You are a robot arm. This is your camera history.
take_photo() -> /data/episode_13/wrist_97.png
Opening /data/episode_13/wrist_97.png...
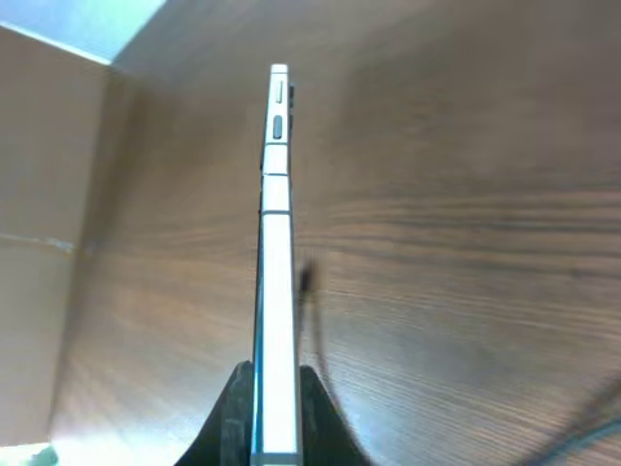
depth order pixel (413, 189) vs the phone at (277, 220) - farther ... Pixel (413, 189).
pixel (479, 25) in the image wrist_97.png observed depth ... 24.1 cm.
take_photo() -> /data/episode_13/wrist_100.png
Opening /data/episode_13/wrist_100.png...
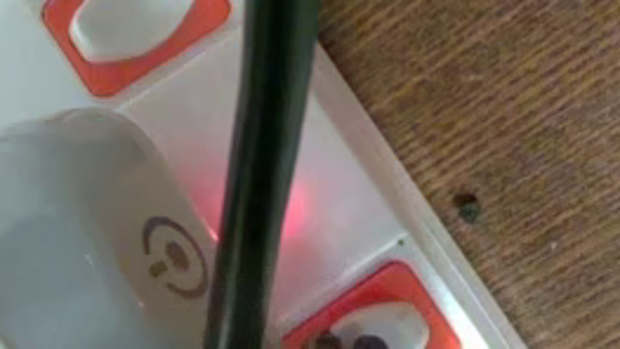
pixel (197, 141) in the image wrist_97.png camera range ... 49.8 cm.
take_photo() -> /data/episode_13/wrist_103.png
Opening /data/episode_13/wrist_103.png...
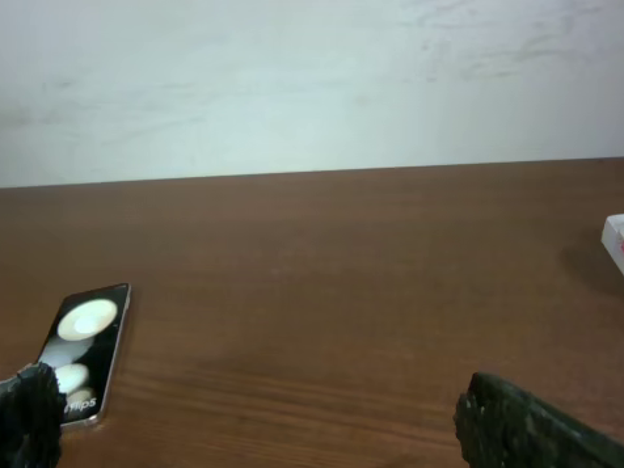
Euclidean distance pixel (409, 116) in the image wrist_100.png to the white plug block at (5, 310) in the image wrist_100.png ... 6.5 cm.
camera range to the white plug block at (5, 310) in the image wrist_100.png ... 7.1 cm.
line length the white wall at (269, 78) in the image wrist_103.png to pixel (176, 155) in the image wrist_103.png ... 19.9 cm.
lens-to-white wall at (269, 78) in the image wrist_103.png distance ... 57.9 cm.
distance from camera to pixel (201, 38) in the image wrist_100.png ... 9.8 cm.
